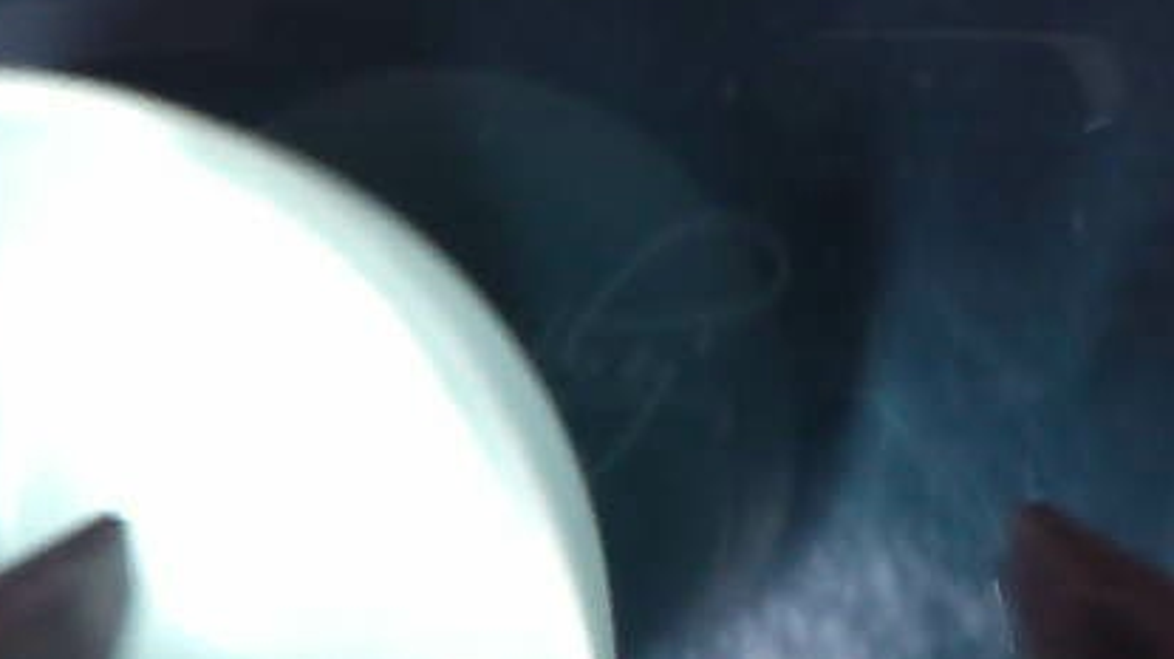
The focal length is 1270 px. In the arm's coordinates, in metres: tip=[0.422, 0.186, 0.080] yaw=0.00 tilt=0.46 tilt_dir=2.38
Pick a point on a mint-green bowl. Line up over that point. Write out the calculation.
Mint-green bowl: at (69, 391)
Spot straight below the gripper: (579, 548)
Offset right in the image ≈ -0.084 m
Offset up in the image ≈ 0.004 m
Image right, in the arm's axes = (cos(yaw), sin(yaw)) = (cos(0.00), sin(0.00)) = (1.000, 0.000)
Image up, in the arm's axes = (-sin(yaw), cos(yaw)) = (0.000, 1.000)
Move = offset right * image right + offset up * image up = -0.084 * (1.000, 0.000) + 0.004 * (0.000, 1.000) = (-0.084, 0.004) m
Goal = tip + move = (0.422, 0.186) + (-0.084, 0.004) = (0.338, 0.190) m
Length of the move = sqrt((-0.084)^2 + 0.004^2) = 0.084 m
Lined up before the move (within 0.02 m)? 0.084 >= 0.02, so no
